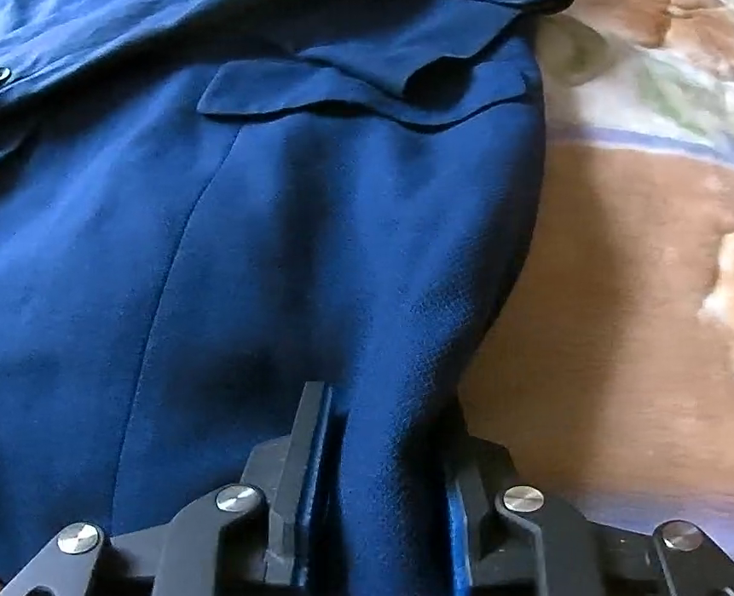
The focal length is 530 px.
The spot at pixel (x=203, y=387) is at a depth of 11.2 cm.
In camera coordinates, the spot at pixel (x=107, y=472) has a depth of 10.2 cm.
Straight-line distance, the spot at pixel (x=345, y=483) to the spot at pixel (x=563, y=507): 3.9 cm.
